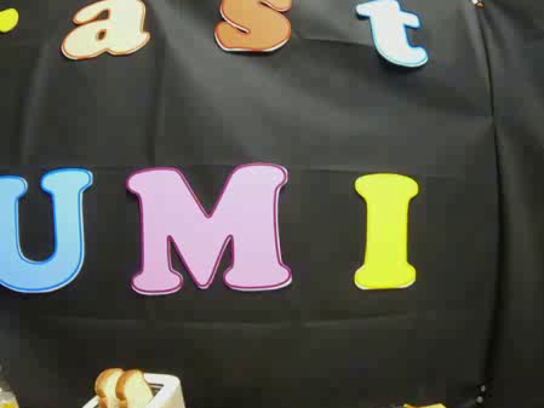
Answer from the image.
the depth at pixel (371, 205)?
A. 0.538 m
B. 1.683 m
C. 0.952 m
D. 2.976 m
C
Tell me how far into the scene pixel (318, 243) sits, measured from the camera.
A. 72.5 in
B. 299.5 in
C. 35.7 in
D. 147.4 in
C
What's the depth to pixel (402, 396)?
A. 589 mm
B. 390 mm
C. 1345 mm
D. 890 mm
D
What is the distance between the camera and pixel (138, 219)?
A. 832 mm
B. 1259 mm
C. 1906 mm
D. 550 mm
A
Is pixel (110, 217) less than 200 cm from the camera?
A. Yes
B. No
A
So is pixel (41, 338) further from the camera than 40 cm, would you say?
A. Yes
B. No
A
